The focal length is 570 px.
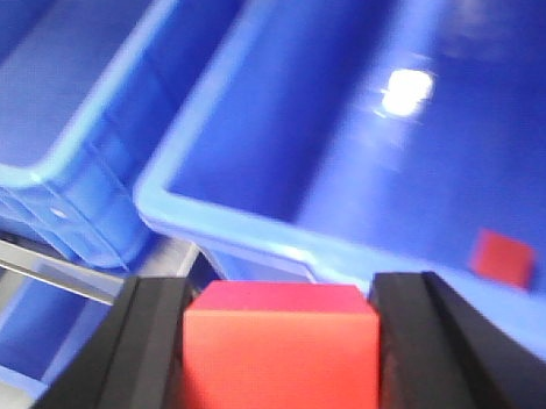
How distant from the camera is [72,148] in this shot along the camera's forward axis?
378mm

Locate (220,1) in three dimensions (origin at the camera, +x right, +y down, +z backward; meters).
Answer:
(-0.046, -0.180, -0.500)

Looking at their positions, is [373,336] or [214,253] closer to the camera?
[373,336]

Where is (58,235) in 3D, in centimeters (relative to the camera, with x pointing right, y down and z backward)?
(-17.3, 2.4, -47.2)

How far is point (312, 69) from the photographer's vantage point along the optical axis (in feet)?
1.679

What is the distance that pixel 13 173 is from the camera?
14.83 inches

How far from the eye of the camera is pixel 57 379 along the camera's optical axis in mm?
83

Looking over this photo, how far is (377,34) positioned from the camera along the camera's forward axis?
57.2 centimetres

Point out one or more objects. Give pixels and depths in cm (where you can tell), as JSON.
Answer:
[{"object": "red cube", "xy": [281, 368], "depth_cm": 10.0}, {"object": "large dark-blue crate", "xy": [254, 217]}, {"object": "small red square", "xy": [503, 256], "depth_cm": 41.7}]

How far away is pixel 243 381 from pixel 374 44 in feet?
1.693

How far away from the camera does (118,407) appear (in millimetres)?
78

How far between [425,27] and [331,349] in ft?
1.734

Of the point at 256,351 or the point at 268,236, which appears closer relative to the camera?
the point at 256,351

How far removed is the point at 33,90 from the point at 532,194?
517 millimetres

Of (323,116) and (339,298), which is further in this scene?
(323,116)

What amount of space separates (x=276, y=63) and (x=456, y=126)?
16.3 cm

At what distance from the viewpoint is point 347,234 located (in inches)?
18.44

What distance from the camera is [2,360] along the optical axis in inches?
37.34
